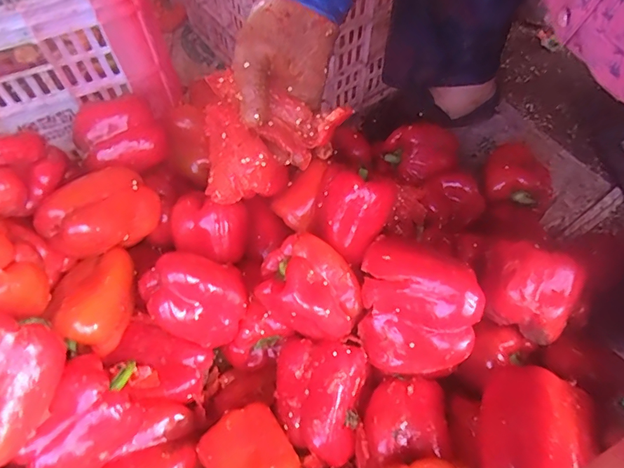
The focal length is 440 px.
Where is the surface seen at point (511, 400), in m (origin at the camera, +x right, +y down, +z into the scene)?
(0.177, 0.148, 0.392)

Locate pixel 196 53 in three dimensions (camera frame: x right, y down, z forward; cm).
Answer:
(-22.3, -34.9, 85.4)

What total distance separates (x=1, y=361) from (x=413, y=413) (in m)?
0.361

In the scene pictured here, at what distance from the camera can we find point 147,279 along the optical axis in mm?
452

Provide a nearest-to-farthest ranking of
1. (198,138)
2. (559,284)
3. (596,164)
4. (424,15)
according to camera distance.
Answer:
(559,284)
(424,15)
(198,138)
(596,164)

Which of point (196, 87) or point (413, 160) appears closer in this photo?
point (413, 160)

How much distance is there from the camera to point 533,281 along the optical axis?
420 millimetres

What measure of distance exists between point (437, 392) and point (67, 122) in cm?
54.7

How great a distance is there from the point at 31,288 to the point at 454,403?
425 mm

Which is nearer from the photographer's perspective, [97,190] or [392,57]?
[97,190]

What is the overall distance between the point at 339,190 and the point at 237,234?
132 millimetres

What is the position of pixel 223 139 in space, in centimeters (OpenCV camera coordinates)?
(-7.9, -8.5, 39.6)

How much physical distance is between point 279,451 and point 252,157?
0.278 meters

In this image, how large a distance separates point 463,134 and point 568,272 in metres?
0.383

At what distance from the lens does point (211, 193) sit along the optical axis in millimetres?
401

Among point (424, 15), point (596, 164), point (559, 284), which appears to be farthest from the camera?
point (596, 164)

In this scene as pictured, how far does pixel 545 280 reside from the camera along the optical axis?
0.418 m

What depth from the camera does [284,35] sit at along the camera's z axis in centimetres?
37.1

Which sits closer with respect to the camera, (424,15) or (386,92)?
(424,15)

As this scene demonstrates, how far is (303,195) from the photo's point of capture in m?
0.536

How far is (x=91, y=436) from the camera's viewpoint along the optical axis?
36.4 cm

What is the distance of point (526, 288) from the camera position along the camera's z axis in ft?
1.384

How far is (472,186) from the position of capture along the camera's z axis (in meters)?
0.584
